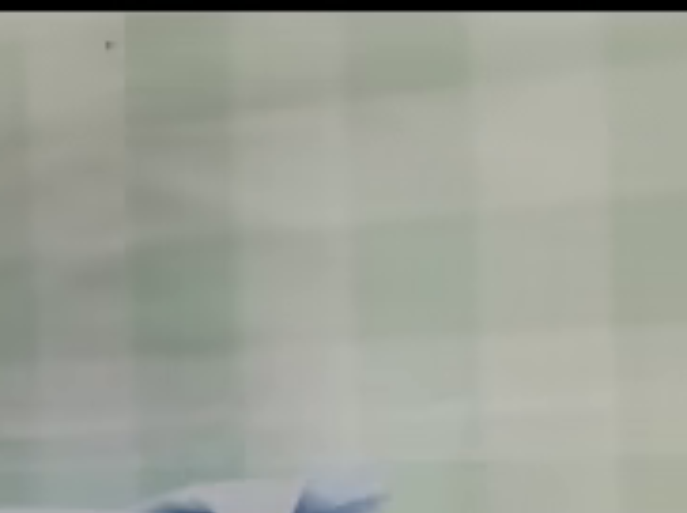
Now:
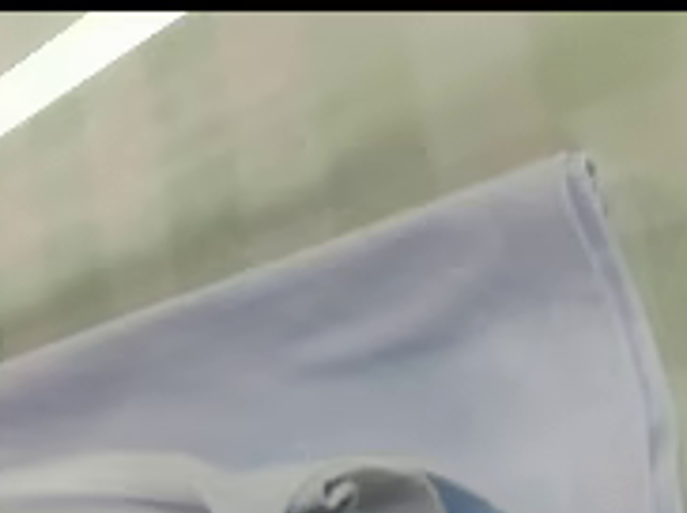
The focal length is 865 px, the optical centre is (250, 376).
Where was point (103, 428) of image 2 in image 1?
out of view
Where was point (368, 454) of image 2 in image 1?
out of view
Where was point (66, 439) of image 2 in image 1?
out of view
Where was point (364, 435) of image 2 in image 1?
out of view
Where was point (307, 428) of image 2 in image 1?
out of view
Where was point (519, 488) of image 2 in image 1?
out of view
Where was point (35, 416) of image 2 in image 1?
out of view
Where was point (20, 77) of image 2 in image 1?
out of view
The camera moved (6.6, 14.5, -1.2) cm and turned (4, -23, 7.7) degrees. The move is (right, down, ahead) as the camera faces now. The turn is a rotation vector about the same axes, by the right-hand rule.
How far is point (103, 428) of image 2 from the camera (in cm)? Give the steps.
In image 1: out of view, so can't triangulate
Depth: about 35.8 cm
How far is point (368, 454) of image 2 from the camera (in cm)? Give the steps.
In image 1: out of view, so can't triangulate
Depth: about 29.1 cm
